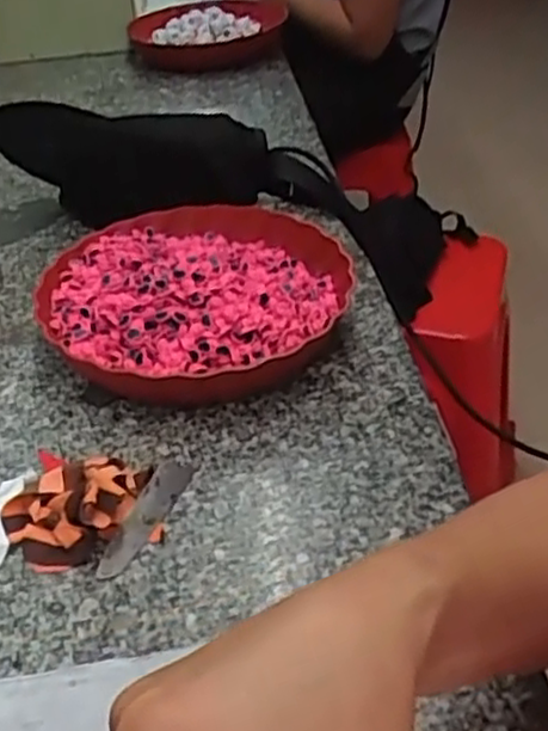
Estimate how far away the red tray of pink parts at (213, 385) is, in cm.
66.2
